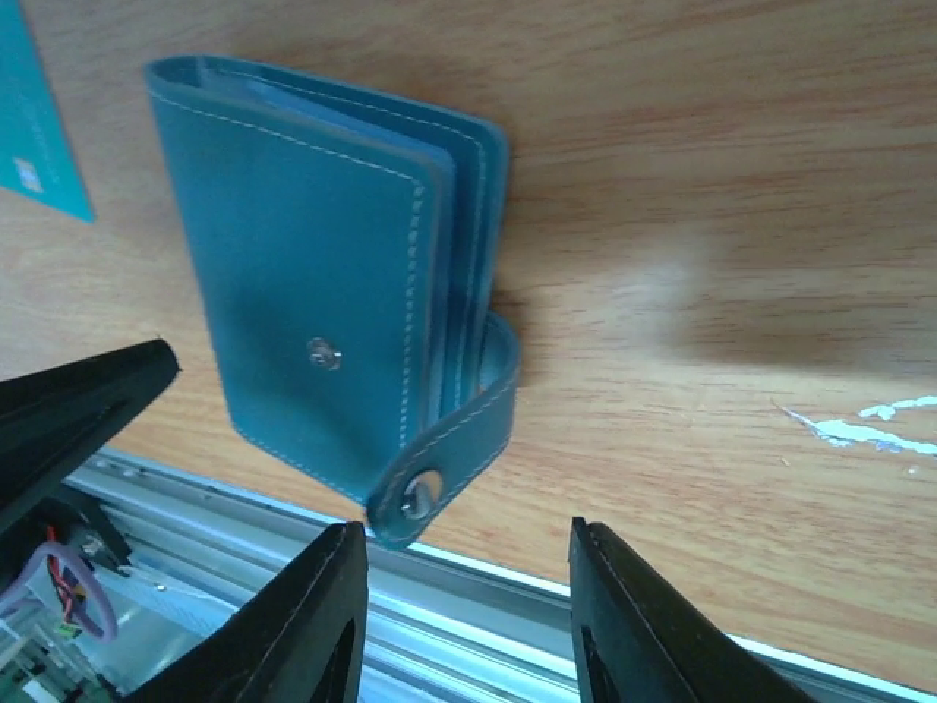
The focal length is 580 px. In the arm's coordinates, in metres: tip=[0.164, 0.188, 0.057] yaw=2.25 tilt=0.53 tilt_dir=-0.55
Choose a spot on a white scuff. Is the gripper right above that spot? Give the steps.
White scuff: pixel (880, 410)
Going straight down, the gripper lands at: (573, 386)
Gap right in the picture: about 0.055 m
Gap up in the picture: about 0.014 m (measured in the arm's xy plane; from this camera angle, the point appears below the landing spot)
Picture right, in the arm's axes = (cos(yaw), sin(yaw)) = (cos(2.25), sin(2.25)) = (-0.628, 0.778)
Picture up, in the arm's axes = (-sin(yaw), cos(yaw)) = (-0.778, -0.628)
Move = gap right * picture right + gap up * picture up = 0.055 * (-0.628, 0.778) + 0.014 * (-0.778, -0.628) = (-0.045, 0.034) m
Target = tip + move = (0.164, 0.188) + (-0.045, 0.034) = (0.119, 0.222) m
Length of the move = sqrt((-0.045)^2 + 0.034^2) = 0.056 m
Lined up (within 0.02 m)? 0.056 >= 0.02, so no
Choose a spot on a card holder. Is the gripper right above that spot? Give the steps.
Card holder: pixel (343, 205)
Going straight down, the gripper lands at: (573, 386)
Gap right in the picture: about -0.039 m
Gap up in the picture: about 0.043 m
Picture right, in the arm's axes = (cos(yaw), sin(yaw)) = (cos(2.25), sin(2.25)) = (-0.628, 0.778)
Picture up, in the arm's axes = (-sin(yaw), cos(yaw)) = (-0.778, -0.628)
Move = gap right * picture right + gap up * picture up = -0.039 * (-0.628, 0.778) + 0.043 * (-0.778, -0.628) = (-0.009, -0.057) m
Target = tip + move = (0.164, 0.188) + (-0.009, -0.057) = (0.155, 0.131) m
Length of the move = sqrt((-0.009)^2 + (-0.057)^2) = 0.058 m
Lined up (within 0.02 m)? 0.058 >= 0.02, so no
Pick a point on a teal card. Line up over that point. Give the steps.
Teal card: pixel (37, 164)
Going straight down, the gripper lands at: (573, 386)
Gap right in the picture: about -0.183 m
Gap up in the picture: about 0.025 m
Picture right, in the arm's axes = (cos(yaw), sin(yaw)) = (cos(2.25), sin(2.25)) = (-0.628, 0.778)
Picture up, in the arm's axes = (-sin(yaw), cos(yaw)) = (-0.778, -0.628)
Move = gap right * picture right + gap up * picture up = -0.183 * (-0.628, 0.778) + 0.025 * (-0.778, -0.628) = (0.095, -0.158) m
Target = tip + move = (0.164, 0.188) + (0.095, -0.158) = (0.259, 0.030) m
Length of the move = sqrt(0.095^2 + (-0.158)^2) = 0.184 m
Lined up before the move (within 0.02 m)? 0.184 >= 0.02, so no
